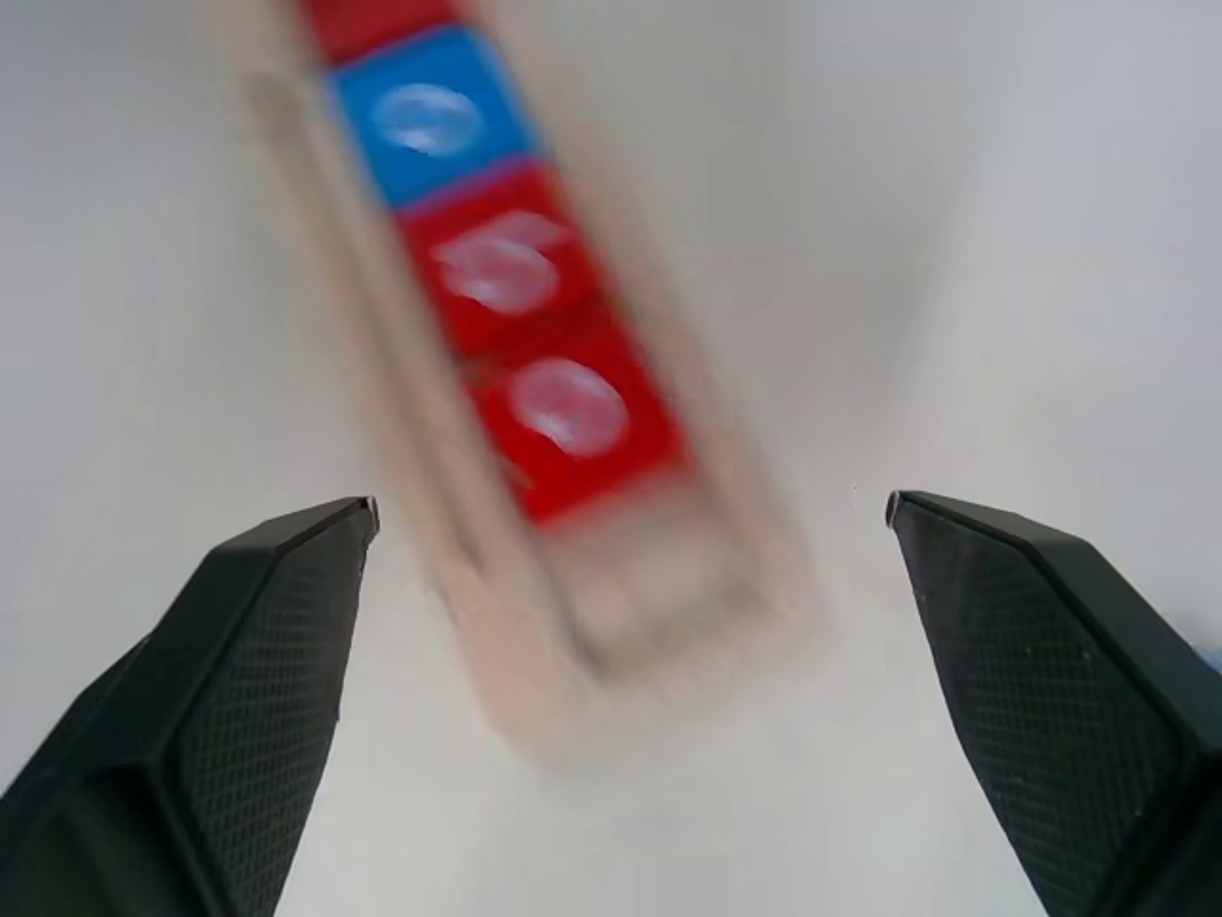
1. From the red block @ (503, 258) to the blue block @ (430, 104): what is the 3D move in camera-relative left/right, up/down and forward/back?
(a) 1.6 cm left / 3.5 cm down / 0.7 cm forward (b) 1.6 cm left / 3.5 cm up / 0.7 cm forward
b
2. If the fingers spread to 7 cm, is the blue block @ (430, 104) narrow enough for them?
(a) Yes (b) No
a
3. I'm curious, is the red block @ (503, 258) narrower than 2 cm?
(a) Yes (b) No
b
